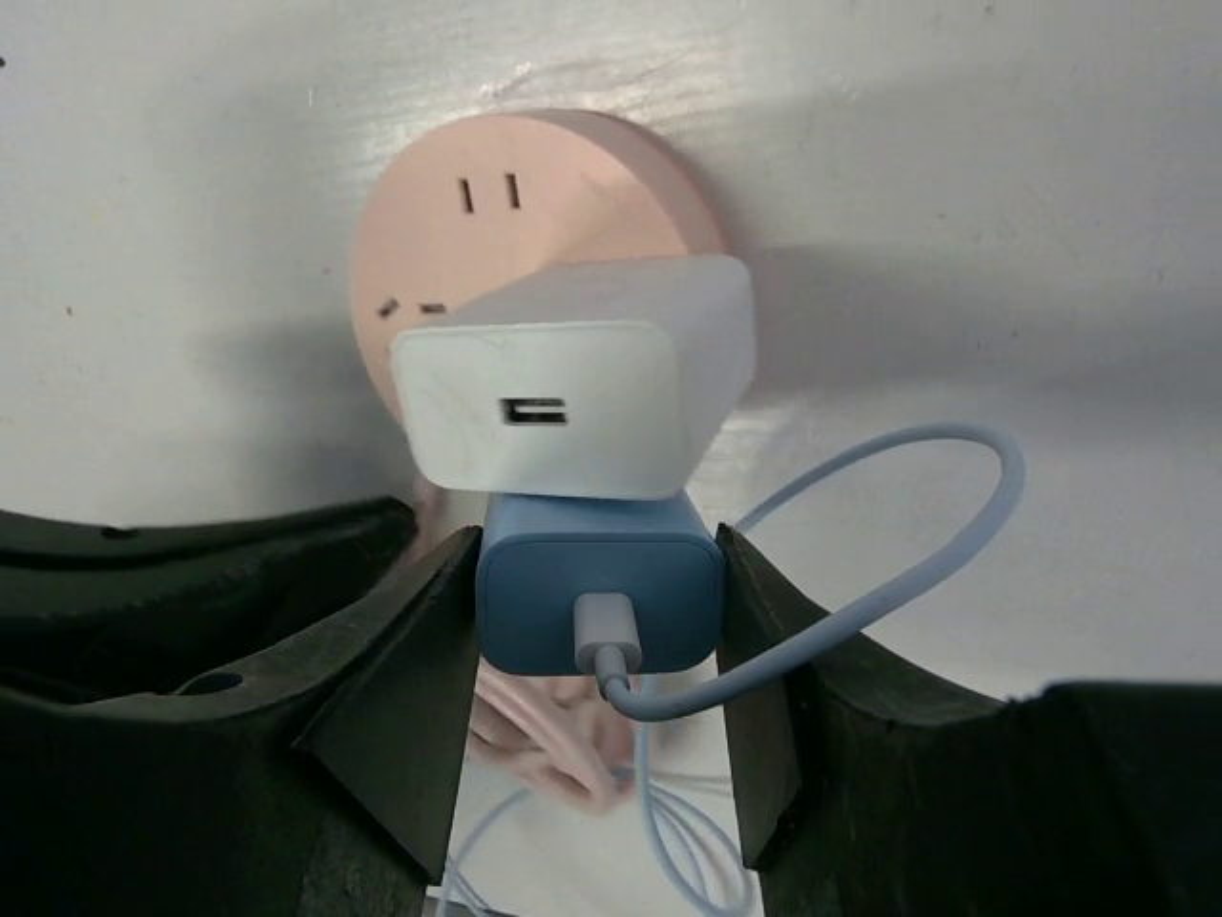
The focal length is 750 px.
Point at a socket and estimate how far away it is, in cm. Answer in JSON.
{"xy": [493, 199], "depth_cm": 17.8}
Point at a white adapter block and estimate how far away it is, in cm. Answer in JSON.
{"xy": [587, 381], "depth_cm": 11.9}
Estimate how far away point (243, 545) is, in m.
0.21
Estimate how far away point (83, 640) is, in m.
0.18
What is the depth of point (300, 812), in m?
0.07
